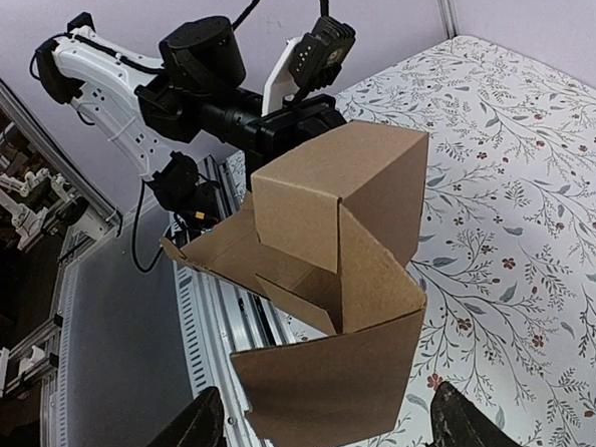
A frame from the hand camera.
What distance separates the plain brown paper box at column 322, row 239 from the camera? No need to be exact. Say it as you would aloud. -> Sixteen centimetres
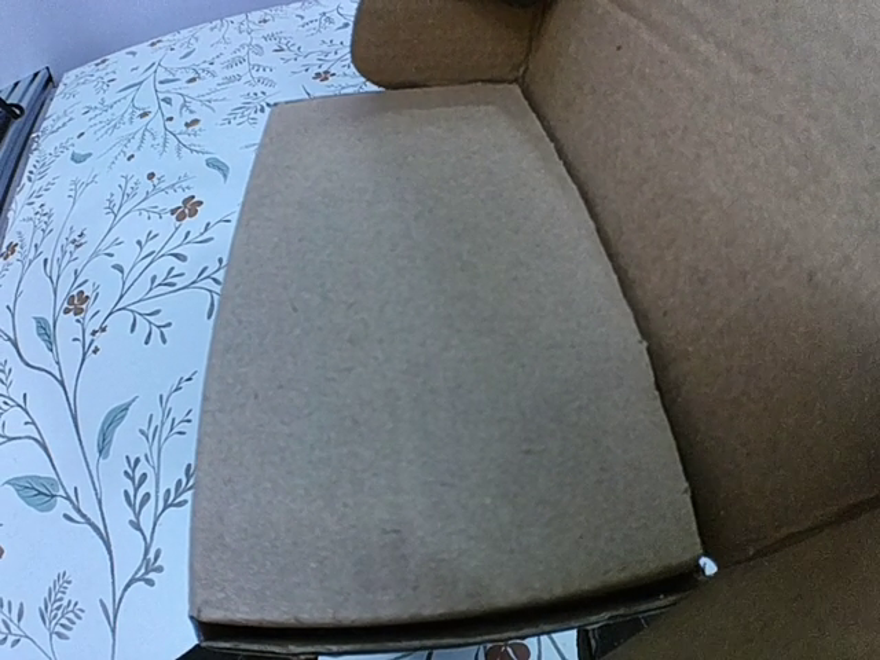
What distance separates the cardboard at column 437, row 457 from the camera? No need to be exact. Say it as you would aloud. -> Five centimetres
